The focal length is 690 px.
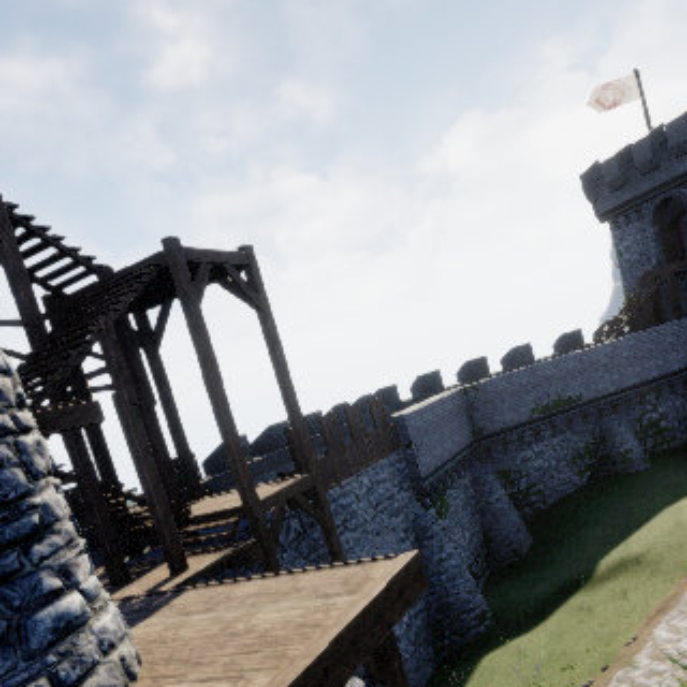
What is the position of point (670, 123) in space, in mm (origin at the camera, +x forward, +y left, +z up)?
(39108, -17251, 11035)

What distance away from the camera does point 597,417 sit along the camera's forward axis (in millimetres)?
36195

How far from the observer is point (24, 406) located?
7937mm

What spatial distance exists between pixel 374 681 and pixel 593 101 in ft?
120

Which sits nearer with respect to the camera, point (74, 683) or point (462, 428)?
point (74, 683)

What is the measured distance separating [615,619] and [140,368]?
16.1 meters

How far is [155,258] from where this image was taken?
15.6m

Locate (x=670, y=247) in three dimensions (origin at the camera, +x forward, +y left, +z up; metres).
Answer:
(42.33, -19.31, 5.15)

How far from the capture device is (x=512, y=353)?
39528 millimetres

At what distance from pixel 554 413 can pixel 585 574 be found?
10.8 meters

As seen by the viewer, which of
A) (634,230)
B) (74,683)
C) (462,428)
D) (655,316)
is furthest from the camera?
(634,230)

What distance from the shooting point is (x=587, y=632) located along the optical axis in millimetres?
20289

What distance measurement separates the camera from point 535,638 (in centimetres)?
2217

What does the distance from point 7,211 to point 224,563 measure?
8396 mm

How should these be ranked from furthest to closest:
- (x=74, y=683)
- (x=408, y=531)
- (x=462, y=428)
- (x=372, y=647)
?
(x=462, y=428)
(x=408, y=531)
(x=372, y=647)
(x=74, y=683)

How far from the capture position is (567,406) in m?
35.1

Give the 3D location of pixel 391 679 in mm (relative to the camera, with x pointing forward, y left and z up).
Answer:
(7816, -597, -4143)

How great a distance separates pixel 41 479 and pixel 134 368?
8549 mm

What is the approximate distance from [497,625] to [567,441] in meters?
13.5

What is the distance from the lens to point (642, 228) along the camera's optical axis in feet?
142

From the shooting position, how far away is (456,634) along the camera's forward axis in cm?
2418

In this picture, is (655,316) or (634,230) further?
(634,230)
